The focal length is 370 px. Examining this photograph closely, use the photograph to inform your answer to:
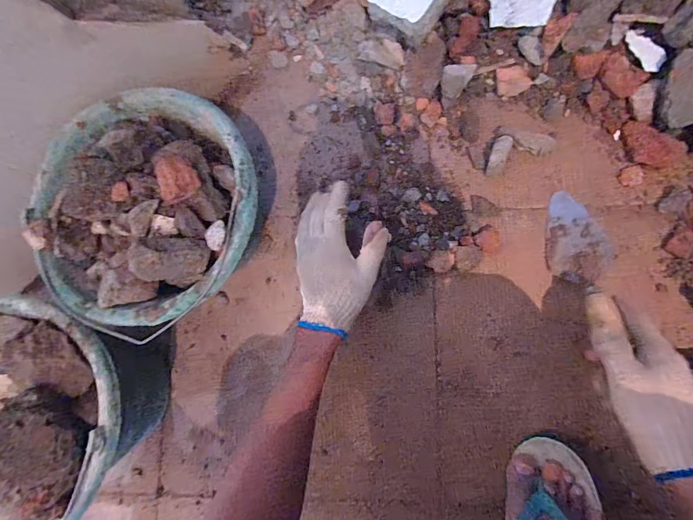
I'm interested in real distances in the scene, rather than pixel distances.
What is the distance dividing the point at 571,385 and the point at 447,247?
0.249m

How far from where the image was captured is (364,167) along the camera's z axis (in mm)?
557

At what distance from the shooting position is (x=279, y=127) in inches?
23.14

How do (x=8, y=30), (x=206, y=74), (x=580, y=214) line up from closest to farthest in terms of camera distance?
(x=8, y=30), (x=580, y=214), (x=206, y=74)

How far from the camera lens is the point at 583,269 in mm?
473

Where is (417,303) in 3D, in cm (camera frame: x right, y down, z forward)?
(10.5, 6.2, 52.7)

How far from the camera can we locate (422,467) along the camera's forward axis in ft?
1.649

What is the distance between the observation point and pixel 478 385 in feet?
1.657

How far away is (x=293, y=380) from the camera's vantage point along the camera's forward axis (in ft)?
1.268

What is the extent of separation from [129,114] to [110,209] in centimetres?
12.2

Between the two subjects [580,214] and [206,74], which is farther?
[206,74]

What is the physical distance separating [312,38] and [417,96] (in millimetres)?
192

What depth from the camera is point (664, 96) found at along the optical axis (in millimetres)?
440

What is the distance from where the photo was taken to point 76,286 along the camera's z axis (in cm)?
44.5

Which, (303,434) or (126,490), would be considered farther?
(126,490)

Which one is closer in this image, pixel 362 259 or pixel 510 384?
pixel 362 259

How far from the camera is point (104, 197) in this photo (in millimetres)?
432

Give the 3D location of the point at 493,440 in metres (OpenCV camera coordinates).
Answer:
(0.202, 0.246, 0.493)

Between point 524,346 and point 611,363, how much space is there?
14.4 centimetres

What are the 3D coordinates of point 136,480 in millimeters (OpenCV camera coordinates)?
(-299, 318, 565)

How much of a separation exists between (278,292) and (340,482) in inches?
10.96

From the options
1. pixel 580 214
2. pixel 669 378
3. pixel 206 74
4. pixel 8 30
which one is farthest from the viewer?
pixel 206 74

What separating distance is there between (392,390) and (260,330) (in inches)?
8.42
